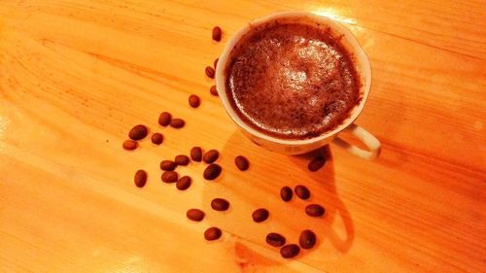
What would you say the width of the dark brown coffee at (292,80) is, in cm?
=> 7.6
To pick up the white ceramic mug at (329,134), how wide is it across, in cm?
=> 7.6
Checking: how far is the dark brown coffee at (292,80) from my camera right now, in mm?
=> 388
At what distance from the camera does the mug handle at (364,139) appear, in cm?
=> 36.7
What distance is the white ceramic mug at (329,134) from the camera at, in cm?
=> 36.1
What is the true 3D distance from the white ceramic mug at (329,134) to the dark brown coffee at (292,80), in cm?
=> 4.5
